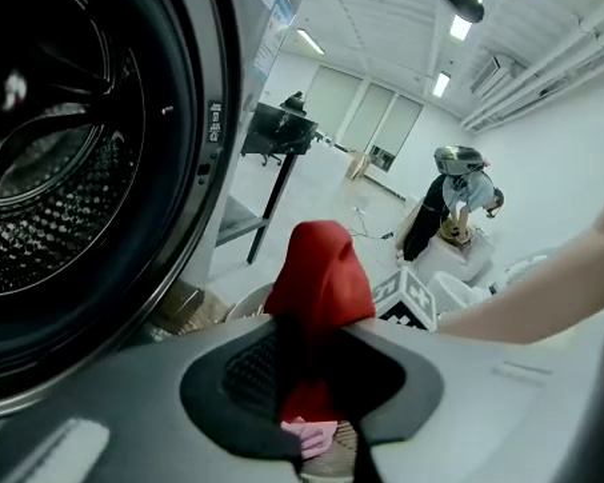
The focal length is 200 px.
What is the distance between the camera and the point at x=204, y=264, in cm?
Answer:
43.0 cm.
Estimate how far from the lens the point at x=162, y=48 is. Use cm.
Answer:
10.0 cm.
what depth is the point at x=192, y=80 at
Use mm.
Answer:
146 mm.
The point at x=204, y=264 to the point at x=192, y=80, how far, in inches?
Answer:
14.5 in.
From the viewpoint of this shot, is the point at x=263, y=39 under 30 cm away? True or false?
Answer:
True.
